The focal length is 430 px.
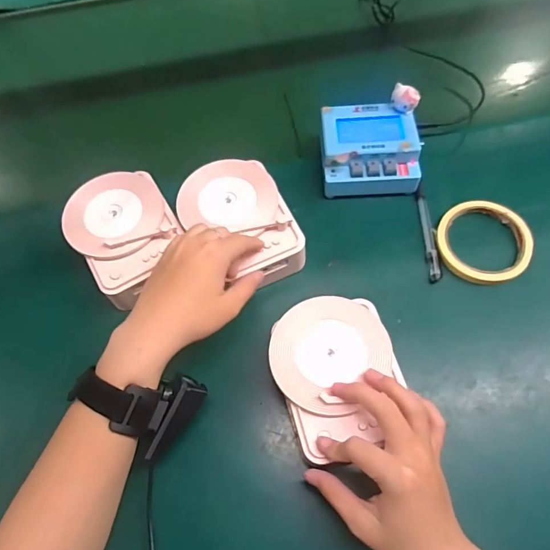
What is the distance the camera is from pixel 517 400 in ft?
1.239

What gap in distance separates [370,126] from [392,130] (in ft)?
0.080

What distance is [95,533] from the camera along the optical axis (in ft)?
0.986

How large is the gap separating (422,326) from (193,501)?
0.265 metres

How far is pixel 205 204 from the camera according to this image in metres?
0.435

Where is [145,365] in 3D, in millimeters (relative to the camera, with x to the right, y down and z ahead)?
(-94, 66, 304)

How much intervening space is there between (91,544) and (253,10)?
27.24 inches

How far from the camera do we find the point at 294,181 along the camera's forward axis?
0.502 meters

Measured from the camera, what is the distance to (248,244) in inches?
14.77

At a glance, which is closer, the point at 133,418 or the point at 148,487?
the point at 133,418

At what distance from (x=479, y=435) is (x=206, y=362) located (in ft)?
0.819

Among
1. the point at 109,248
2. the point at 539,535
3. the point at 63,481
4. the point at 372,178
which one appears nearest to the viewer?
the point at 63,481

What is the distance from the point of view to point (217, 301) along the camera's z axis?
0.341 meters

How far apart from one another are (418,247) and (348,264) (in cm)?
7.4

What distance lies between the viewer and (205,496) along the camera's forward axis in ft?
1.155

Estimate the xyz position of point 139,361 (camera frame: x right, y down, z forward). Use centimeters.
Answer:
(-9.8, 6.3, 30.2)

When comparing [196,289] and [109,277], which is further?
[109,277]

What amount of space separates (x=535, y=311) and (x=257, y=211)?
0.945 feet

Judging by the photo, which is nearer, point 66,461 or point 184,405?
point 66,461

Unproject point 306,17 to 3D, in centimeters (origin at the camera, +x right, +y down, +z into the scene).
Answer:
(4.5, -37.6, 64.8)

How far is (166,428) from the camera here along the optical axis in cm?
33.8

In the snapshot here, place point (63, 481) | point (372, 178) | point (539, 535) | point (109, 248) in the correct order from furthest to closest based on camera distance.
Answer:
point (372, 178) > point (109, 248) > point (539, 535) > point (63, 481)

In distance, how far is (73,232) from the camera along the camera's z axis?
0.422 meters
